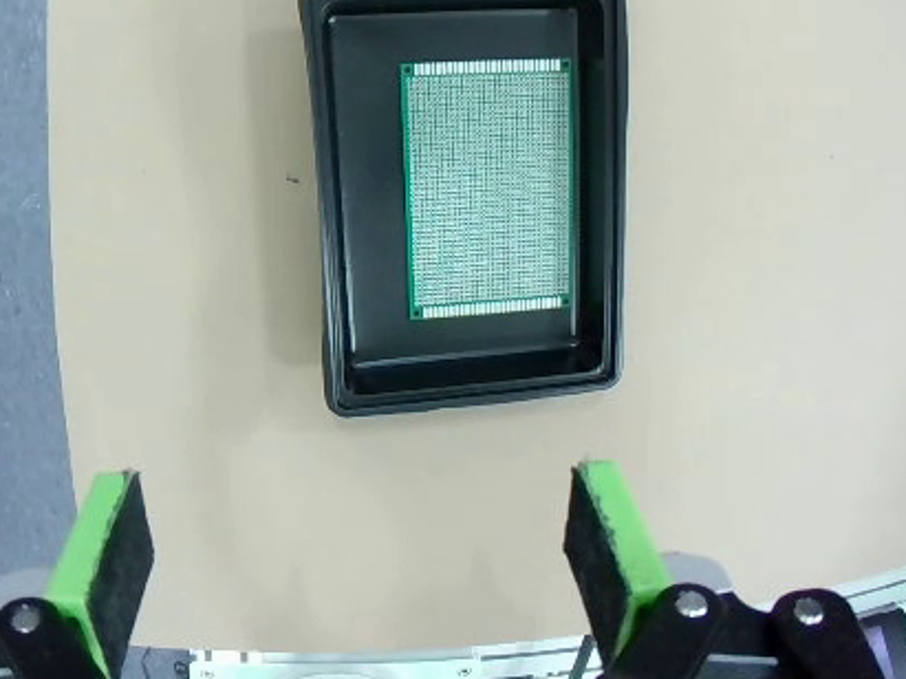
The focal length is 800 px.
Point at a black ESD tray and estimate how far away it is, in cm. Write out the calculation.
Position in the image: (369, 25)
Edges: (321, 198), (622, 178)
Size in the image = √((622 - 321)² + (198 - 178)²) = 302 px
Real size ≈ 13.1 cm
Depth = focal length × real size / size in the image = 800 × 13.1 / 302 = 34.7 cm
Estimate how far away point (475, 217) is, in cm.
36.3
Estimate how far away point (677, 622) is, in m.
0.092
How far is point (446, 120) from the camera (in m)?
0.351
